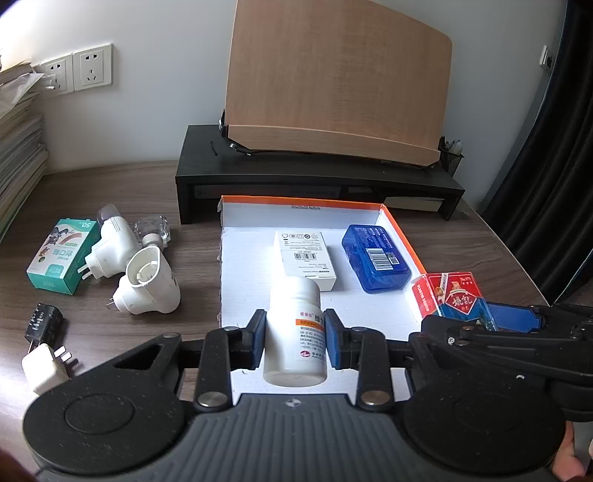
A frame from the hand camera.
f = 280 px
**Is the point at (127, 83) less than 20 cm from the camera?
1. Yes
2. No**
2. No

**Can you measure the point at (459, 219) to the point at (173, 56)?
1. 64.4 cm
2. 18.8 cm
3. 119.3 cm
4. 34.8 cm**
1. 64.4 cm

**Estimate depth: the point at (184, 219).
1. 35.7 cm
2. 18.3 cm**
1. 35.7 cm

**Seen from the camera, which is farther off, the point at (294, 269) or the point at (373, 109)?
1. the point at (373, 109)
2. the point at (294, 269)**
1. the point at (373, 109)

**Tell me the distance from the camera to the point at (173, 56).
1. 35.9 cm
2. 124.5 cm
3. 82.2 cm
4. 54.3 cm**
1. 35.9 cm

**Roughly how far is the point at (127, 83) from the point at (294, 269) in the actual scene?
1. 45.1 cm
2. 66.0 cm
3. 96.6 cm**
1. 45.1 cm

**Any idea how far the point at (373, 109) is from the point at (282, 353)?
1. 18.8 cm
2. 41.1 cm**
2. 41.1 cm

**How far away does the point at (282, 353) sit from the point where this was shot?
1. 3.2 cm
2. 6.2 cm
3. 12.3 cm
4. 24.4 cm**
3. 12.3 cm

